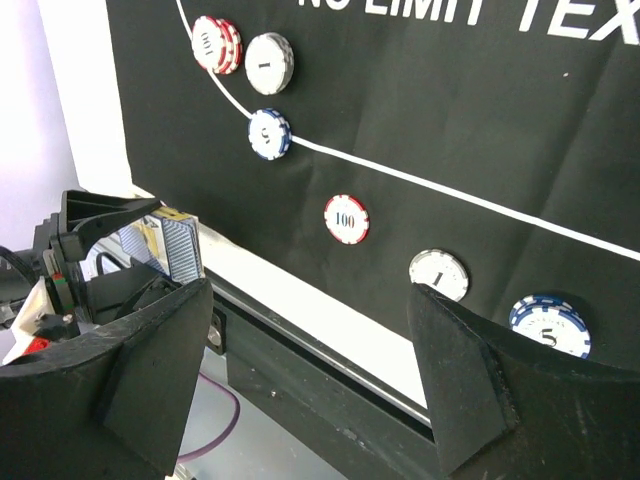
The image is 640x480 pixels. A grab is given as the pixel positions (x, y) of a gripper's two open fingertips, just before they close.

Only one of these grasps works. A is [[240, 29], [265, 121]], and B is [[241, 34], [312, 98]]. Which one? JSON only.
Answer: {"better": "B", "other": "slips"}

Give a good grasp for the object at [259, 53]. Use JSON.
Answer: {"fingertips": [[272, 17], [279, 106]]}

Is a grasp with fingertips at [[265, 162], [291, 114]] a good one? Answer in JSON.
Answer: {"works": true}

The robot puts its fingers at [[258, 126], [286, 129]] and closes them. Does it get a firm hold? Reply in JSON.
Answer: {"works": false, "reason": "too_narrow"}

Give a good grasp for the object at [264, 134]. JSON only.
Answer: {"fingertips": [[239, 98], [305, 171]]}

